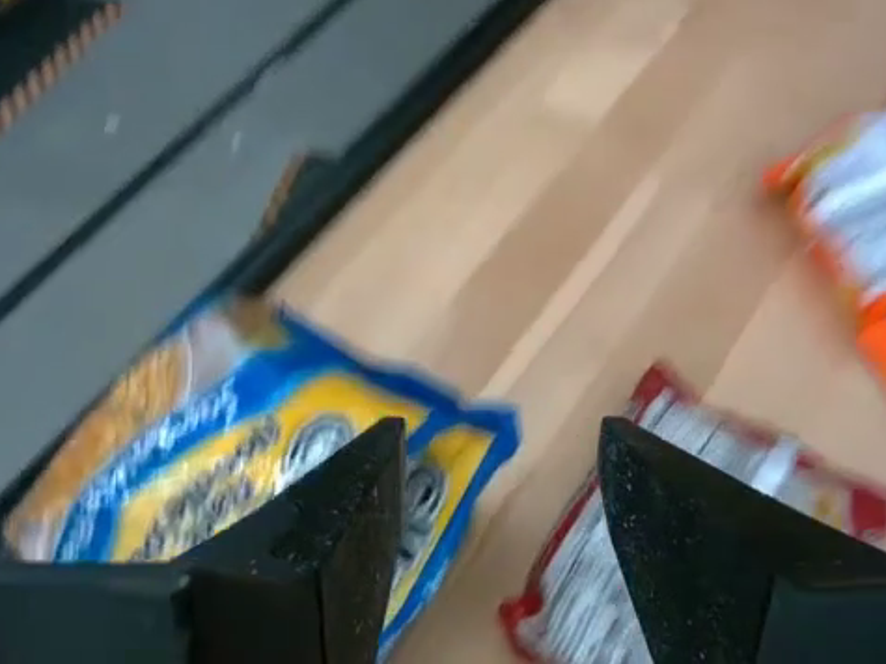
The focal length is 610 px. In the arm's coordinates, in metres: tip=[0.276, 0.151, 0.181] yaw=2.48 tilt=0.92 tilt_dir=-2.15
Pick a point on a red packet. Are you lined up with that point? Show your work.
Red packet: pixel (592, 582)
Going straight down, the gripper lands at: (513, 596)
Error right in the image ≈ 0.030 m
Error up in the image ≈ 0.002 m
Image right, in the arm's axes = (cos(yaw), sin(yaw)) = (cos(2.48), sin(2.48)) = (-0.789, 0.614)
Image up, in the arm's axes = (-sin(yaw), cos(yaw)) = (-0.614, -0.789)
Move = error right × image right + error up × image up = 0.030 × (-0.789, 0.614) + 0.002 × (-0.614, -0.789) = (-0.025, 0.017) m
Goal = tip + move = (0.276, 0.151) + (-0.025, 0.017) = (0.251, 0.168) m
Distance to move = √((-0.025)² + 0.017²) = 0.030 m
Lined up (within 0.02 m)? 0.030 ≥ 0.02, so no
